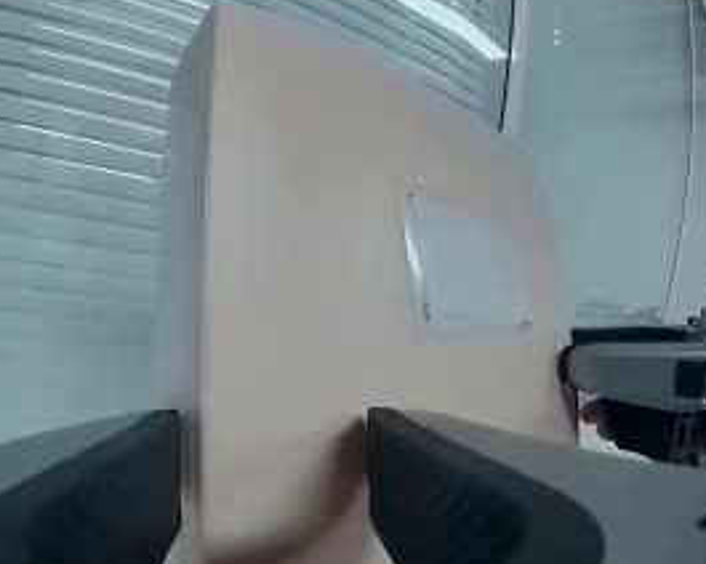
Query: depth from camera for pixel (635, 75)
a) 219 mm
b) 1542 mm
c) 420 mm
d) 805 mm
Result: d) 805 mm
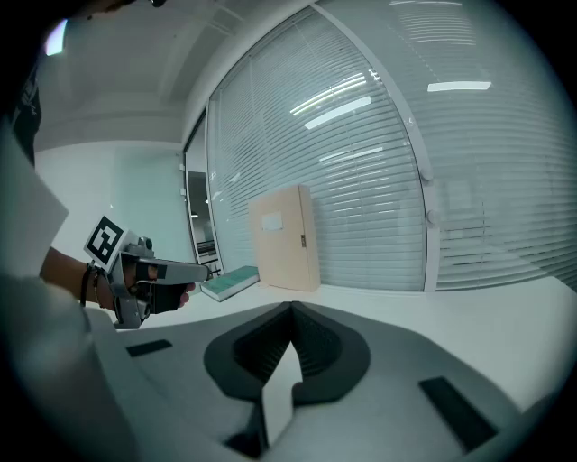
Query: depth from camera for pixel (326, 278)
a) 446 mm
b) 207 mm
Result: a) 446 mm
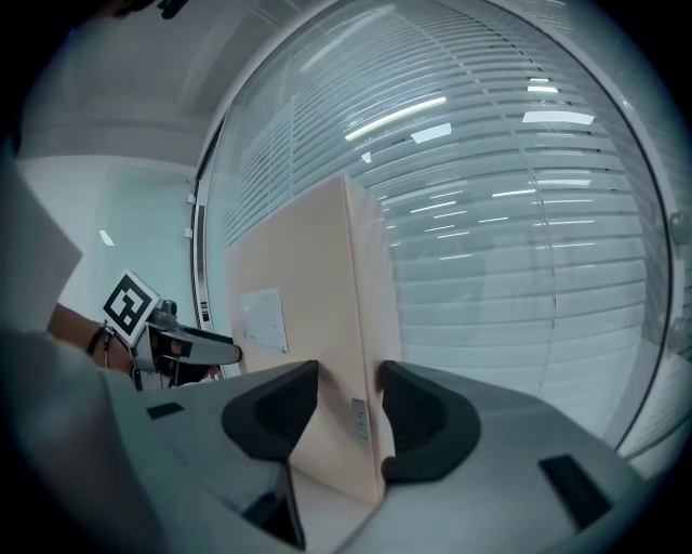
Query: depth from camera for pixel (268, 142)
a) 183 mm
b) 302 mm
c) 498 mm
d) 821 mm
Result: b) 302 mm
